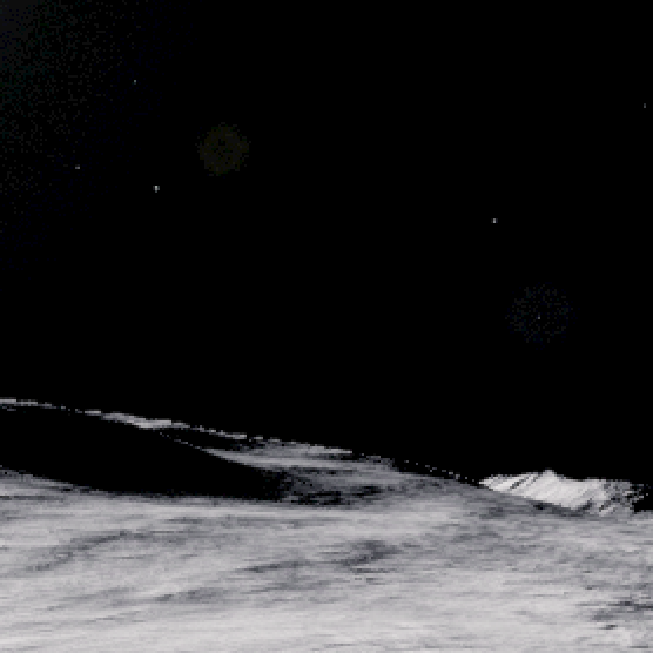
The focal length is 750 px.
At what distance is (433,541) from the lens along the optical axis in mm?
64370

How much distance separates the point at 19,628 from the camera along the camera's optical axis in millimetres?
30353

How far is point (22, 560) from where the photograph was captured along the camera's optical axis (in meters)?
46.8

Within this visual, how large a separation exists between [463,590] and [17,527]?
3346cm

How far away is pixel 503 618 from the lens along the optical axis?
110 feet

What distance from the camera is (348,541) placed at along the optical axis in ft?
198

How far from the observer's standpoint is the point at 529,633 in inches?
1180

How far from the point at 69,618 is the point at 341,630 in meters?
11.0

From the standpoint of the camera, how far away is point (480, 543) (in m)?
65.4

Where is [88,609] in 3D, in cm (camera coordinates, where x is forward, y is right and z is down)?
(3408, -983, 1152)

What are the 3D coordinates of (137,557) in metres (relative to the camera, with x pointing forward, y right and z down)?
(48.40, -11.17, 13.48)

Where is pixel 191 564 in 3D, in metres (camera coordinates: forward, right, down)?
(46.67, -7.65, 13.45)

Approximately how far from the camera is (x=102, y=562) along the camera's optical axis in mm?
46631

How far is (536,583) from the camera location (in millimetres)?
46966
